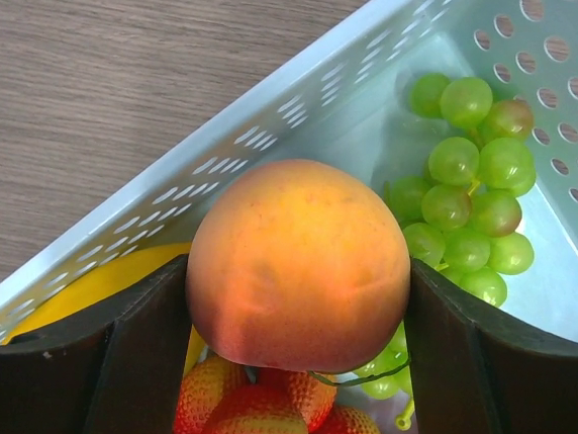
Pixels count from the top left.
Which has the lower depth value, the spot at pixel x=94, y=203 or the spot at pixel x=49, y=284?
The spot at pixel x=49, y=284, it seems.
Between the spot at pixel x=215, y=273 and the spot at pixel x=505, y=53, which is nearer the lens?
The spot at pixel x=215, y=273, I think.
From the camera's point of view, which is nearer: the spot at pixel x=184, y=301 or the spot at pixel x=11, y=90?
The nearer one is the spot at pixel x=184, y=301.
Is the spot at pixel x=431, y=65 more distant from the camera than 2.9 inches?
Yes.
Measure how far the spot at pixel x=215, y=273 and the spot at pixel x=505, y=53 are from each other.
I get 4.9 inches.
